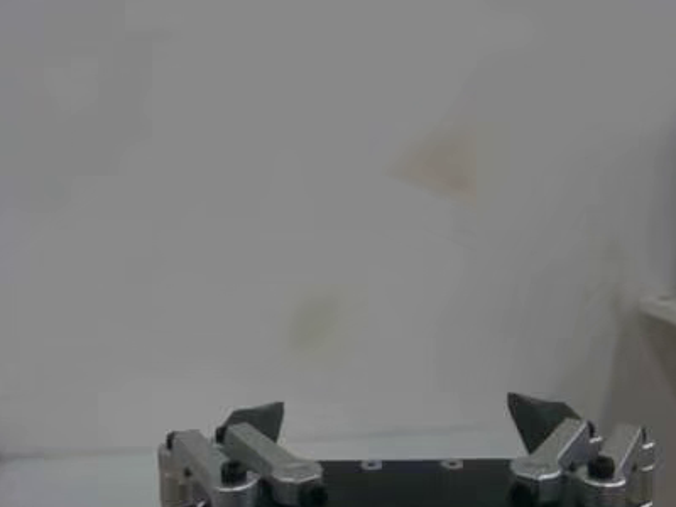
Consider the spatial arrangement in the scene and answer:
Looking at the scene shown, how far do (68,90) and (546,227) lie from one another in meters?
0.539

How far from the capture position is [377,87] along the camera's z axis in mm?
612

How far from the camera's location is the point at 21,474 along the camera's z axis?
22.95 inches

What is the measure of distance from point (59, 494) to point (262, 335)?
0.249 metres

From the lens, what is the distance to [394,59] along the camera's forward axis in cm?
61.1

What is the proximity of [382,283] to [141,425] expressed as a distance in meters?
0.315

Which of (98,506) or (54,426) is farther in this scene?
(54,426)

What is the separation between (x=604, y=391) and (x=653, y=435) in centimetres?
10.0

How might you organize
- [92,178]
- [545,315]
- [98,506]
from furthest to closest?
[545,315] → [92,178] → [98,506]

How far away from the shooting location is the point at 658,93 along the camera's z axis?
2.112ft

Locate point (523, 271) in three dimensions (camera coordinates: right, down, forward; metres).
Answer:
(0.220, 0.021, 0.649)

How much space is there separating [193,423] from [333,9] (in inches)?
18.81

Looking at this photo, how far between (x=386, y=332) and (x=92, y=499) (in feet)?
1.120

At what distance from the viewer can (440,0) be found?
1.995 ft

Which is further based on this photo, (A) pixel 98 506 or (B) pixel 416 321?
(B) pixel 416 321

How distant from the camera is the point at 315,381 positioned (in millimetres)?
639

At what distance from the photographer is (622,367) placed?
26.55 inches

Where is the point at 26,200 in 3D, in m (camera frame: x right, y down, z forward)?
(-0.321, -0.054, 0.596)

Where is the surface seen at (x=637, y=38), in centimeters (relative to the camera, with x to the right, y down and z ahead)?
(34.9, -25.0, 63.4)

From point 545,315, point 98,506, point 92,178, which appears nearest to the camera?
point 98,506

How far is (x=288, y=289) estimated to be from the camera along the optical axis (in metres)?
0.626

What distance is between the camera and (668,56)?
640 millimetres

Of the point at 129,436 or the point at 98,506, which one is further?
the point at 129,436
